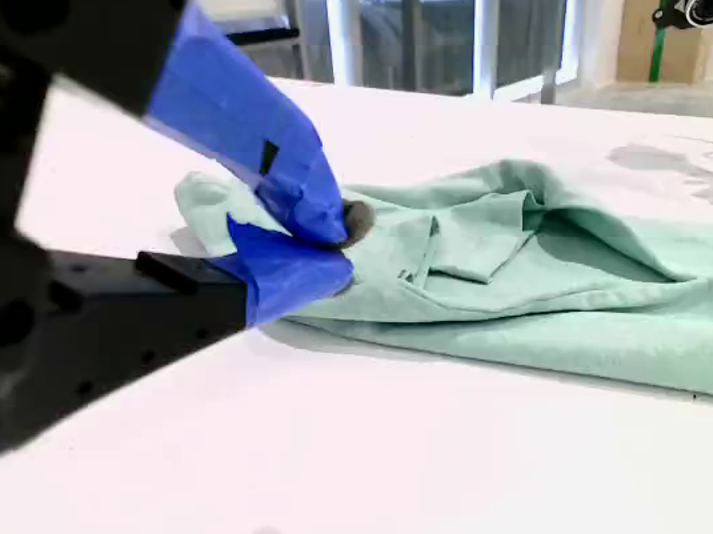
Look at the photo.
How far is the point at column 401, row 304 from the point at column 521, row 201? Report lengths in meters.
Roughly 0.092 m.

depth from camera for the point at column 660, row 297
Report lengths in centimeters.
It's 16.6 cm away.

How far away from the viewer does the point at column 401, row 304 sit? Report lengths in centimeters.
It's roughly 16.2 cm from the lens.

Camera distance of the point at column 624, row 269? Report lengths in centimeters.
The camera is 19.2 cm from the point at column 624, row 269.

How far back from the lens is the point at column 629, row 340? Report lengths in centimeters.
14.8 cm, roughly.

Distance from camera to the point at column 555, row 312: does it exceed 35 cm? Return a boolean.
false

